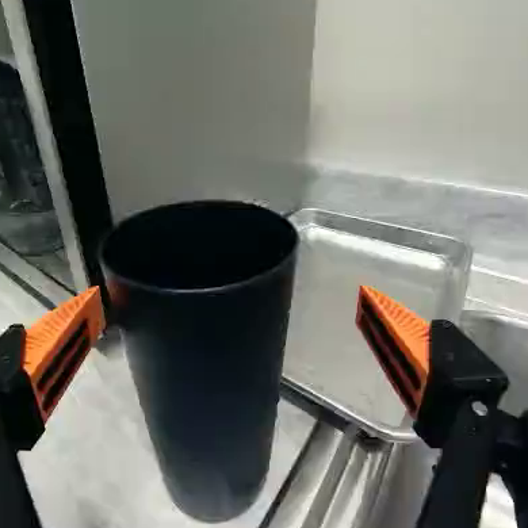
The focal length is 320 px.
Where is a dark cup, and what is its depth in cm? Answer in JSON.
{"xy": [198, 274], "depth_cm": 20.1}
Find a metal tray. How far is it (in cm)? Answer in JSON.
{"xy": [421, 267], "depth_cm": 41.5}
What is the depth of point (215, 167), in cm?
33.5
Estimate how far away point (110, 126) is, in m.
0.226
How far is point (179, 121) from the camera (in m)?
0.279
